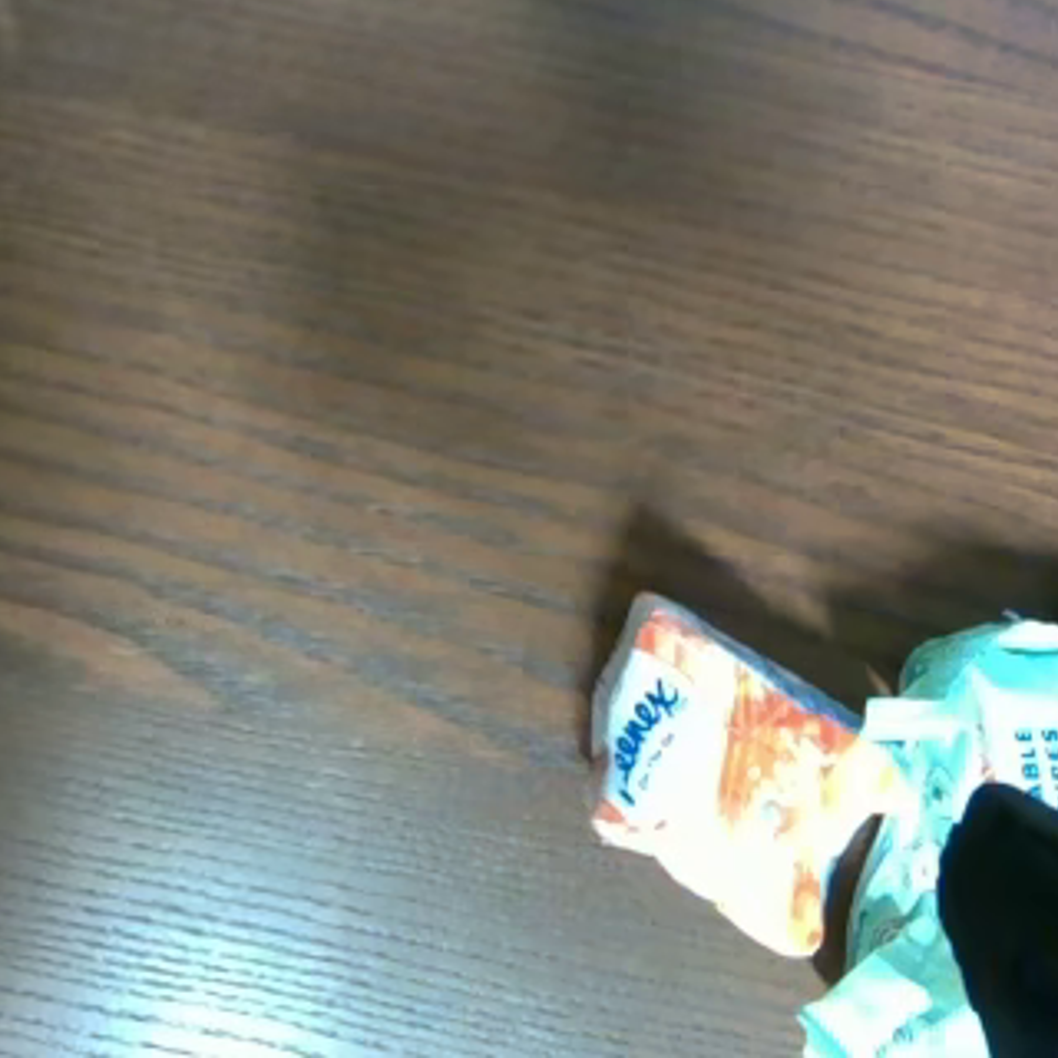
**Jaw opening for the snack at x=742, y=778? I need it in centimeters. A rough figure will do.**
~6cm

